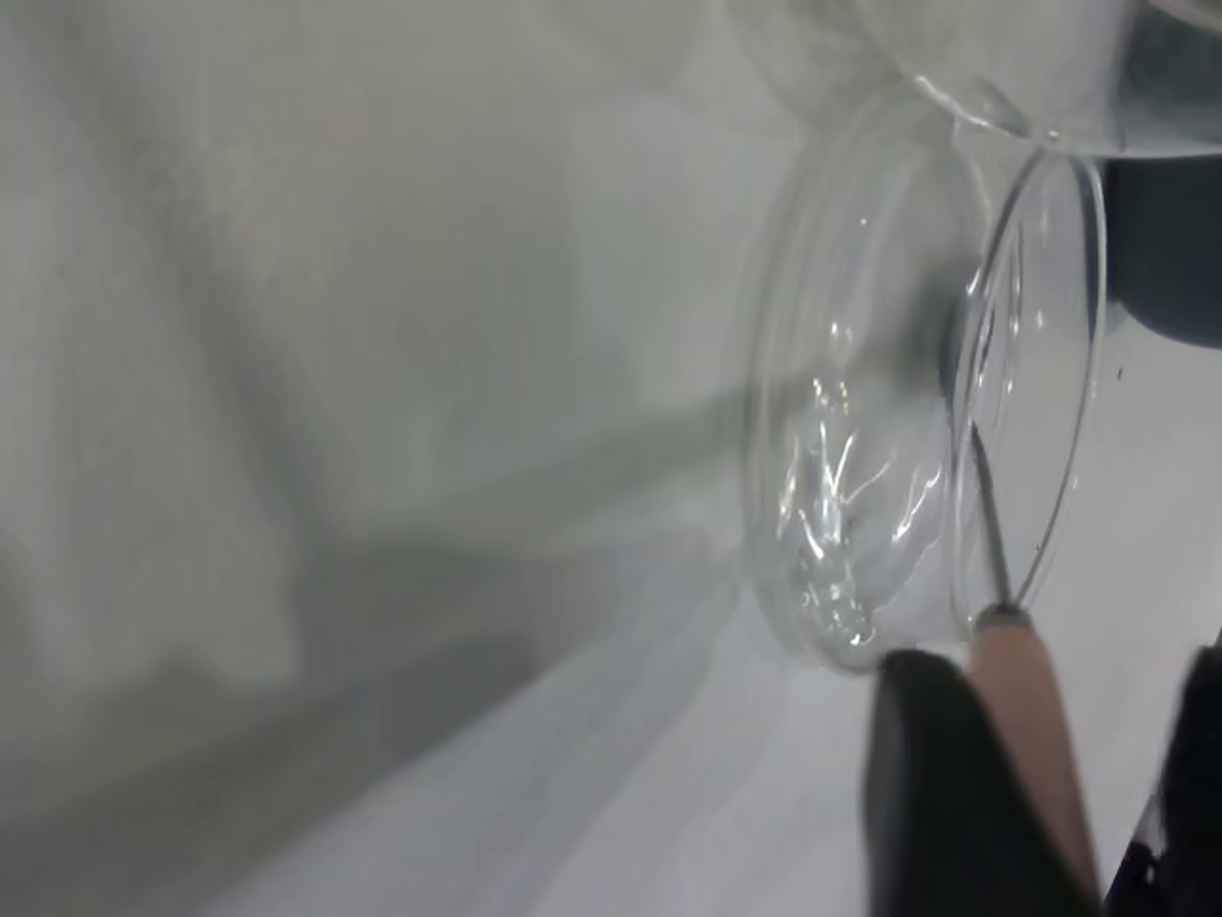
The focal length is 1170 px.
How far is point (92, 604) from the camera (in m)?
0.083
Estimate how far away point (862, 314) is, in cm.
17.8
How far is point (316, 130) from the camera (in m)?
0.092
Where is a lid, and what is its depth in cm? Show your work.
Pixel: (930, 285)
Opposite edges: (877, 660), (958, 125)
Size in the image = sqrt((958 - 877)^2 + (660 - 125)^2) = 541 px
Physical size ≈ 9.5 cm
Distance = focal length * physical size / size in the image = 1170 * 9.5 / 541 = 20.5 cm
